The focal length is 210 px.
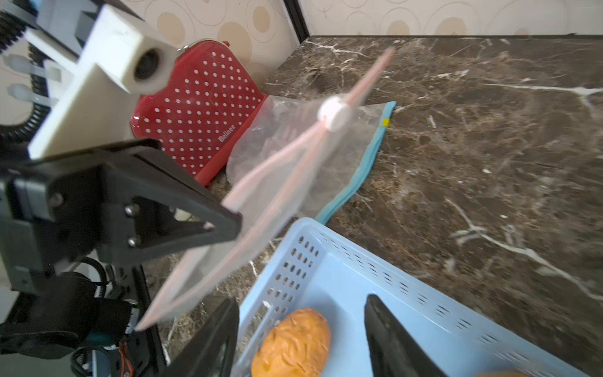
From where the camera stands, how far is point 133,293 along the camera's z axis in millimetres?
395

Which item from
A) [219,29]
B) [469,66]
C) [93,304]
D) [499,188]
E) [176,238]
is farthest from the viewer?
[219,29]

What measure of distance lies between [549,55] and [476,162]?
19.9 cm

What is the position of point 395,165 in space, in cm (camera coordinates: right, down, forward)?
(14.1, -3.0, 31.3)

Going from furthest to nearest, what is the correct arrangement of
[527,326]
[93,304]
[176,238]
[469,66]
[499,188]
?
[469,66] > [93,304] > [499,188] > [527,326] > [176,238]

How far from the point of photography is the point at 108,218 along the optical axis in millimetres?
124

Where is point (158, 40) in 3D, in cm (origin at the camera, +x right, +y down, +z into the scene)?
(-7.5, -7.2, 11.1)

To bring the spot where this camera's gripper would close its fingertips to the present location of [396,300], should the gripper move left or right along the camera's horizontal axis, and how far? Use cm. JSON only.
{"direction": "right", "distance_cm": 10.5}

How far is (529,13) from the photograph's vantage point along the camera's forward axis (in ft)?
1.12

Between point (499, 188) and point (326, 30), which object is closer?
point (499, 188)

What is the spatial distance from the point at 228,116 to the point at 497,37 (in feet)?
1.66

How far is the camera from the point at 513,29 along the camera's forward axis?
36.4cm

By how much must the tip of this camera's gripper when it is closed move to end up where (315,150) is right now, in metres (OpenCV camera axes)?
(0.008, -0.070, 0.024)

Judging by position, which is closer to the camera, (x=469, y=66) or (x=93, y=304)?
(x=93, y=304)

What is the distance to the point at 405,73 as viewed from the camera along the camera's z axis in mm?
399

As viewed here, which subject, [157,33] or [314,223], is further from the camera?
[314,223]

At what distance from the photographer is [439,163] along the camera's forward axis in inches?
11.35

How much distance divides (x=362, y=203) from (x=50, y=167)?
294 millimetres

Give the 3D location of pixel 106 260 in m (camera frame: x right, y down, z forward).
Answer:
(-0.123, 0.043, 0.134)

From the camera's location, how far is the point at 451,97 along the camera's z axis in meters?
0.33

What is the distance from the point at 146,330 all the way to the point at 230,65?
46.5cm

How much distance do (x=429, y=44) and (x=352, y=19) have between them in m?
0.24

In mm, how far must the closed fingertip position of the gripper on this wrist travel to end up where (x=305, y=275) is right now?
181

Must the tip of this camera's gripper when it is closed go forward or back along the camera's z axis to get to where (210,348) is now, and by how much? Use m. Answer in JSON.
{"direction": "back", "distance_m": 0.027}

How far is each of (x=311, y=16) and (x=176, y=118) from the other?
0.51 m

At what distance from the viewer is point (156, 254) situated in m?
0.14

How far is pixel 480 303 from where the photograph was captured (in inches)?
8.03
